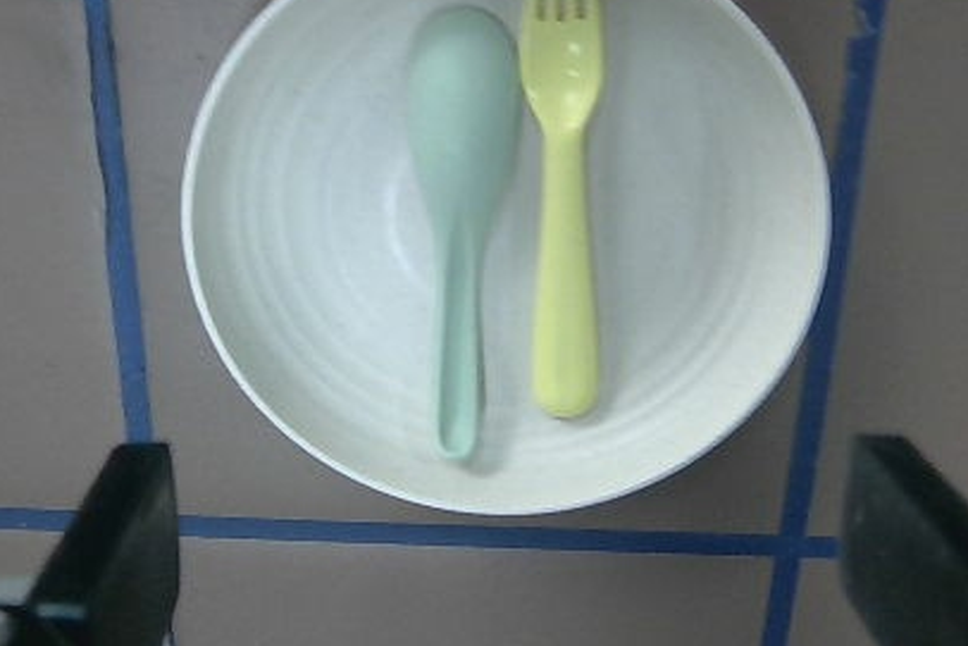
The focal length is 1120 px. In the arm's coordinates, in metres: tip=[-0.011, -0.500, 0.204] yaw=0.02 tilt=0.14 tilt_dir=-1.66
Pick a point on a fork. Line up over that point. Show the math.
Fork: at (563, 13)
Where the gripper would land: (488, 100)
Error right in the image ≈ 0.023 m
Error up in the image ≈ 0.027 m
Image right, in the arm's axes = (cos(yaw), sin(yaw)) = (cos(0.02), sin(0.02)) = (1.000, 0.020)
Image up, in the arm's axes = (-sin(yaw), cos(yaw)) = (-0.020, 1.000)
Move = error right × image right + error up × image up = 0.023 × (1.000, 0.020) + 0.027 × (-0.020, 1.000) = (0.022, 0.027) m
Goal = tip + move = (-0.011, -0.500) + (0.022, 0.027) = (0.011, -0.473) m
Distance to move = √(0.022² + 0.027²) = 0.035 m
Lined up to begin with (within 0.02 m)? 0.035 ≥ 0.02, so no
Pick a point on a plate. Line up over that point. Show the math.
Plate: at (303, 227)
Where the gripper would land: (488, 100)
Error right in the image ≈ -0.059 m
Error up in the image ≈ -0.044 m
Image right, in the arm's axes = (cos(yaw), sin(yaw)) = (cos(0.02), sin(0.02)) = (1.000, 0.020)
Image up, in the arm's axes = (-sin(yaw), cos(yaw)) = (-0.020, 1.000)
Move = error right × image right + error up × image up = -0.059 × (1.000, 0.020) + (-0.044) × (-0.020, 1.000) = (-0.058, -0.045) m
Goal = tip + move = (-0.011, -0.500) + (-0.058, -0.045) = (-0.069, -0.545) m
Distance to move = √((-0.058)² + (-0.045)²) = 0.073 m
Lined up to begin with (within 0.02 m)? 0.073 ≥ 0.02, so no
